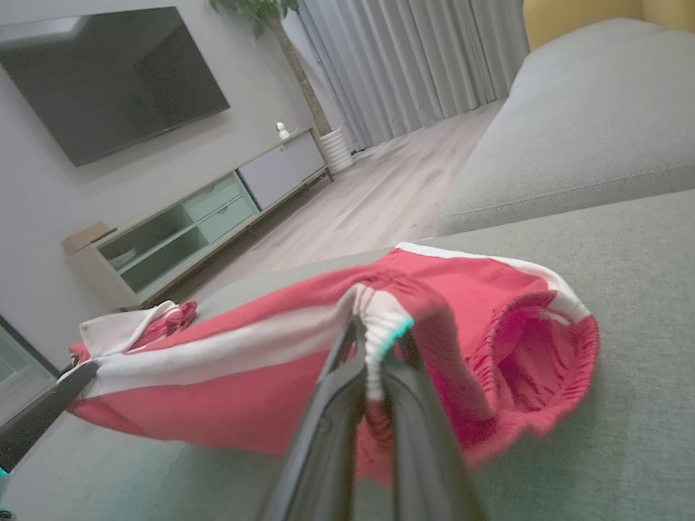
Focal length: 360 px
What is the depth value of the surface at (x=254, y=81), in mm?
3130 millimetres.

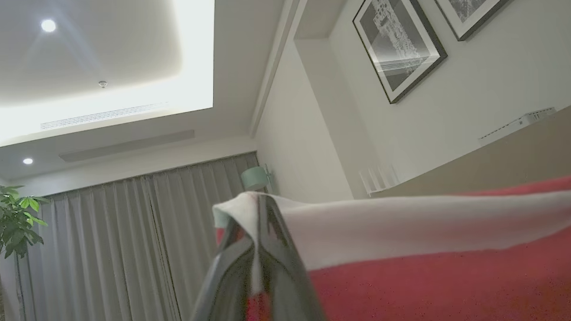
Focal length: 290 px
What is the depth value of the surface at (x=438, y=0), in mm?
1377 millimetres.

